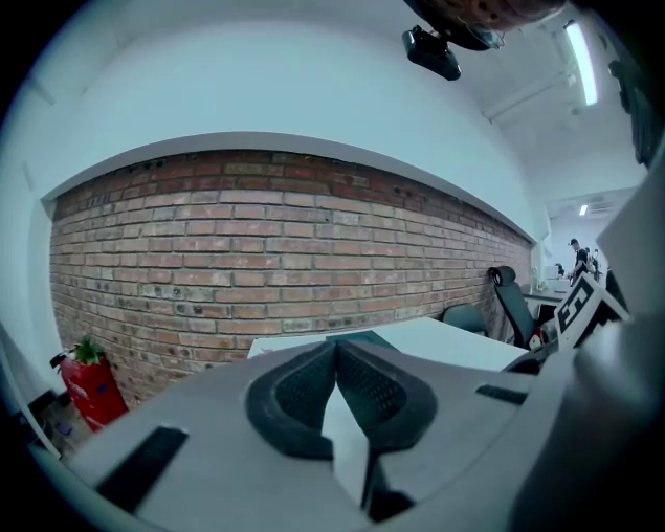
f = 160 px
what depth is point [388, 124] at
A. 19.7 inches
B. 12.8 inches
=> A
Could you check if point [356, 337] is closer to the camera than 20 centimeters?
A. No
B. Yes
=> A
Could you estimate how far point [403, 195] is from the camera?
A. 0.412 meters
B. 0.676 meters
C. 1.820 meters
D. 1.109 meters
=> B
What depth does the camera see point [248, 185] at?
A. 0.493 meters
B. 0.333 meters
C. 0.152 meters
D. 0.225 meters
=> A
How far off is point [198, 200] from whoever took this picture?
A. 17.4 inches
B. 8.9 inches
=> A
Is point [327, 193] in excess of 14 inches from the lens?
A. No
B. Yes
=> B
